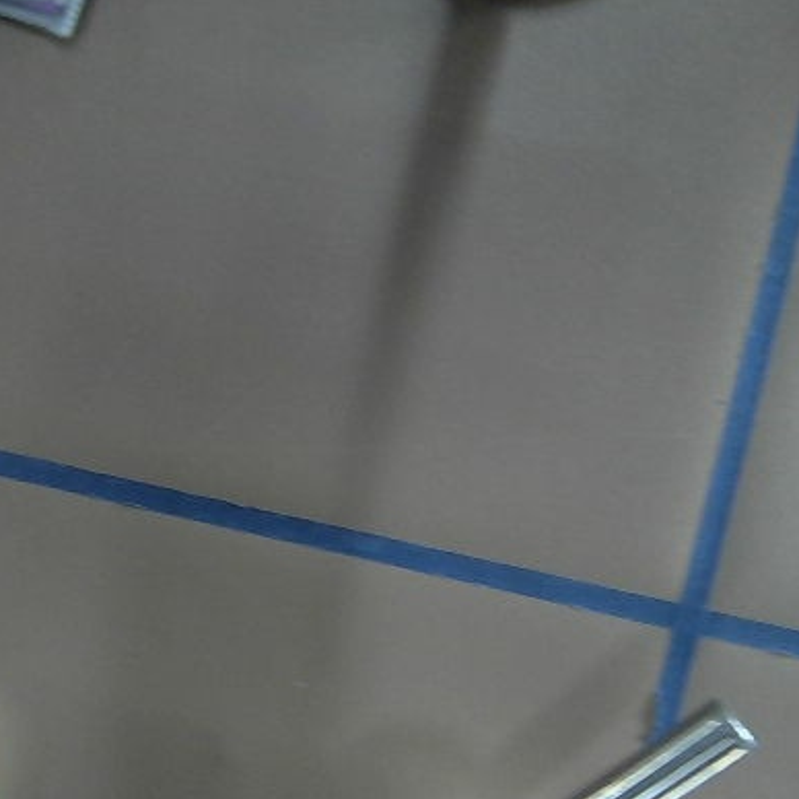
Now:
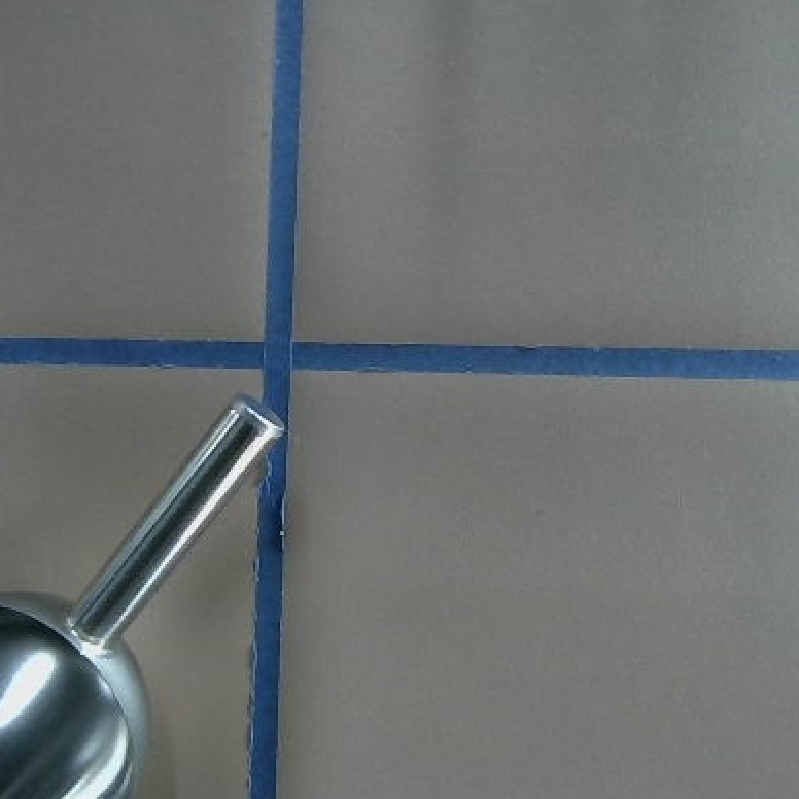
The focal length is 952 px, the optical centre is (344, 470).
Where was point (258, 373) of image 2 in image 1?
[665, 633]
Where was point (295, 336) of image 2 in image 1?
[710, 604]
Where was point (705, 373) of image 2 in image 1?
out of view
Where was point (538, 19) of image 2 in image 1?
out of view
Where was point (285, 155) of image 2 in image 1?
[737, 427]
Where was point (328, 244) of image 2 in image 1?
[763, 523]
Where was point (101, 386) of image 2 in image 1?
[505, 612]
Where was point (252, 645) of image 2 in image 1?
out of view
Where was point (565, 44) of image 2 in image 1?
out of view
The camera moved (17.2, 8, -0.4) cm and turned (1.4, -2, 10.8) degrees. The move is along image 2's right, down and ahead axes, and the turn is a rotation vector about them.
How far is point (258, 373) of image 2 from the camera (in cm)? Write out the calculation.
Match in image 1: (665, 633)
Lens distortion: small
Corrected for the turn = (665, 633) rotated by (-1.4, 2, -10.8) degrees = (731, 592)
Disparity in x = 731 - 258 = 473 px
Pixels from centre = 731 - 344 = 387 px
Depth = (focal length * move right - pixels from centre * move ahead) / disparity = (952 * 17.2 - 387 * (-0.4)) / 473 = (16374.4 - (-154.8)) / 473 = 16529.2 / 473 = 34.9 cm
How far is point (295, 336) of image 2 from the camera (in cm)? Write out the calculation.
Match in image 1: (710, 604)
Lens distortion: small
Corrected for the turn = (710, 604) rotated by (-1.4, 2, -10.8) degrees = (771, 554)
Disparity in x = 771 - 295 = 476 px
Pixels from centre = 771 - 344 = 427 px
Depth = (focal length * move right - pixels from centre * move ahead) / disparity = (952 * 17.2 - 427 * (-0.4)) / 476 = (16374.4 - (-170.8)) / 476 = 16545.2 / 476 = 34.8 cm
